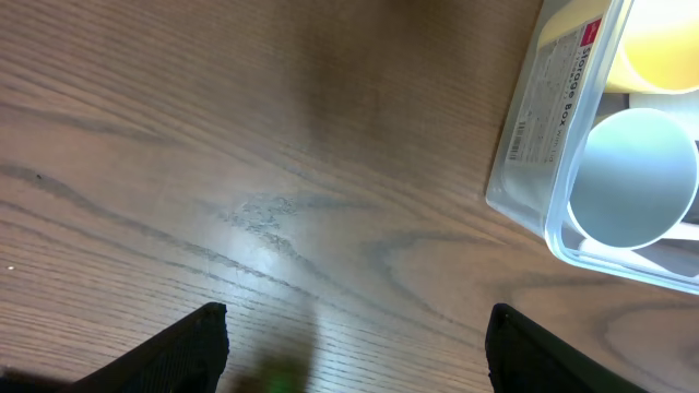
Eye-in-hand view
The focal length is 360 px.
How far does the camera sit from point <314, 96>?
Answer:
24.8 centimeters
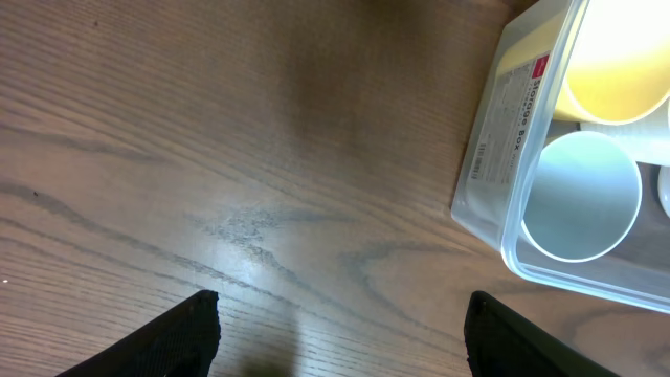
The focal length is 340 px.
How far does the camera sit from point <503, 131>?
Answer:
21.8 centimeters
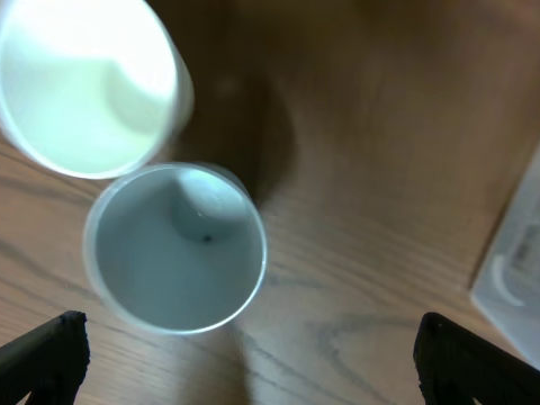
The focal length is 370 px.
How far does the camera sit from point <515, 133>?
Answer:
22.5 centimeters
